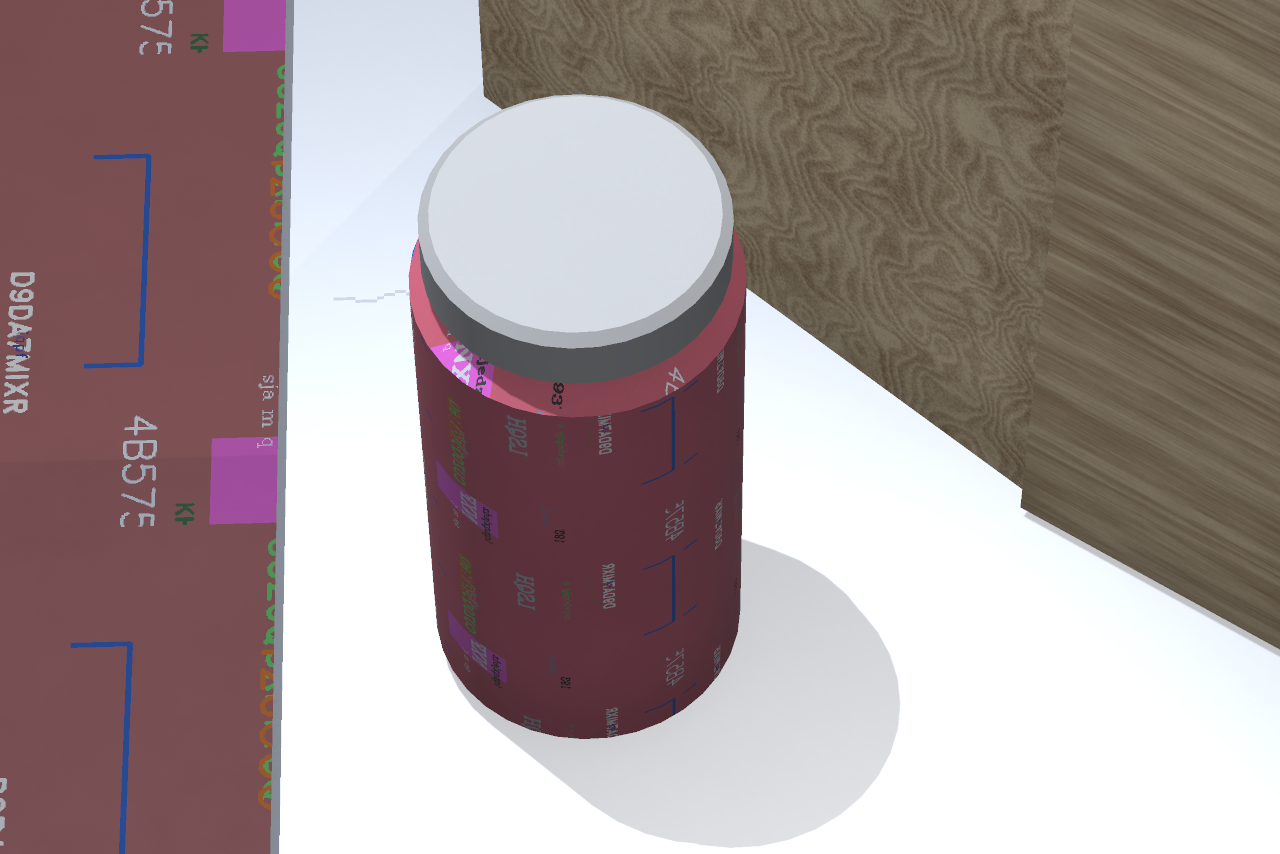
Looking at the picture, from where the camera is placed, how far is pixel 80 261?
6.788 ft

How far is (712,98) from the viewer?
0.961 meters

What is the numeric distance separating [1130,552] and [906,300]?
69mm

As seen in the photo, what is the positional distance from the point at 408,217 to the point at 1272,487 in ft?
0.695

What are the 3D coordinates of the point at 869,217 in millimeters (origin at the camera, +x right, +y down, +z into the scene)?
(46, -42, 947)

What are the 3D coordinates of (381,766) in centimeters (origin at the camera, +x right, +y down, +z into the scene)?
(-5.2, 6.8, 93.9)

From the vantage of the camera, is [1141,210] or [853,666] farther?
[853,666]

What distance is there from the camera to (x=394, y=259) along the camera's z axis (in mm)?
1009

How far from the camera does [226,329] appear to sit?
204.8 cm

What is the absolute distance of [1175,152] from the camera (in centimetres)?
84.7

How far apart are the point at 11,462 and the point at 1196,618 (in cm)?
112.1

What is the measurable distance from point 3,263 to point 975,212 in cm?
120.5

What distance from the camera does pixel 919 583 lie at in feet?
3.156

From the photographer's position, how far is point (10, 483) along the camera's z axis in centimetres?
200.3

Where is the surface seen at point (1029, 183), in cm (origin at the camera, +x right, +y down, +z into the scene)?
(7.4, -4.7, 89.4)

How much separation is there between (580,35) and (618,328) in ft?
0.559

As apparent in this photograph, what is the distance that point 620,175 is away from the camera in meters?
0.846

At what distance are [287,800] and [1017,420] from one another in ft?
0.550

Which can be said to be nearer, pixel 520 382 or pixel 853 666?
pixel 520 382

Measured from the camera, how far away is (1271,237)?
2.785ft
